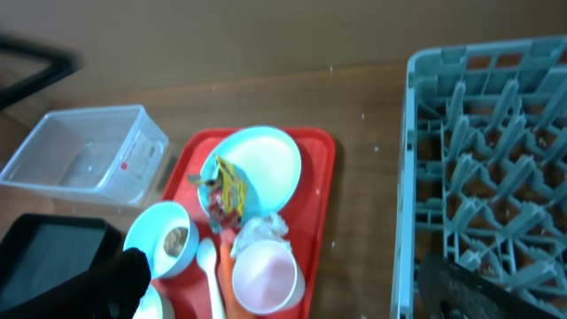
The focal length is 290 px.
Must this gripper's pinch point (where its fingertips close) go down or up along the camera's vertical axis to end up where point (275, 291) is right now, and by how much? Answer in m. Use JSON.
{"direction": "down", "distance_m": 0.139}

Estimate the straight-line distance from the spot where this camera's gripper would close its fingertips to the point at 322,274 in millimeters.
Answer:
311

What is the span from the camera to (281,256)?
34.6 cm

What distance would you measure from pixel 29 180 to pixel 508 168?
0.88m

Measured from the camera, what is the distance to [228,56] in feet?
1.99

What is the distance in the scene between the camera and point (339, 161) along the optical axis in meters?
0.46

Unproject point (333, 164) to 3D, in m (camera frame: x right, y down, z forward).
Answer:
(0.084, 0.009, 0.457)

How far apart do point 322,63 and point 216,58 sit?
0.23m

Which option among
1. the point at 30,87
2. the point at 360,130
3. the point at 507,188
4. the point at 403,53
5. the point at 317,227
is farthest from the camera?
the point at 403,53

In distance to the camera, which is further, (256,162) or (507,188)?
(256,162)

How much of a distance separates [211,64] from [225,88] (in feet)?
0.19

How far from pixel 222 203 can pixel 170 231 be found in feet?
0.37

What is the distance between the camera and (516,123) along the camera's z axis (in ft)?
1.01

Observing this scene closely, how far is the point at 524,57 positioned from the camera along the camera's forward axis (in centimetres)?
35.4

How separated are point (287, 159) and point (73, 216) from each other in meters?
0.42

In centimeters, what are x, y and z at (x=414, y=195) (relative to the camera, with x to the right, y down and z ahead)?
(13.9, 3.8, 29.8)

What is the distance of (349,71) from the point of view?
554 millimetres

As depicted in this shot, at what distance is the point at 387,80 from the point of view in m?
0.51

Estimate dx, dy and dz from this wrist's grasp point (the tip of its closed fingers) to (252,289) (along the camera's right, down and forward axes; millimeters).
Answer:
(-34, 123, 252)

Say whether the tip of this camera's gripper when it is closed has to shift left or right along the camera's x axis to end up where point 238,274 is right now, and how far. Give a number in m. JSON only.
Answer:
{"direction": "left", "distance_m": 0.048}

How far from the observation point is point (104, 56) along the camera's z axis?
0.68 meters

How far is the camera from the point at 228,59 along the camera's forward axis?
2.010ft

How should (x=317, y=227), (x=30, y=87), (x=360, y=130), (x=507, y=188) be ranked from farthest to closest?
(x=360, y=130) → (x=317, y=227) → (x=507, y=188) → (x=30, y=87)

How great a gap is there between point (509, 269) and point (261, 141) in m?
0.38

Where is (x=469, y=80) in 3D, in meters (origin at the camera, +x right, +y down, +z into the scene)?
(0.267, -0.111, 0.401)

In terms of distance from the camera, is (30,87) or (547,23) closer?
(30,87)

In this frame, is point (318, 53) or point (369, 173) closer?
point (369, 173)
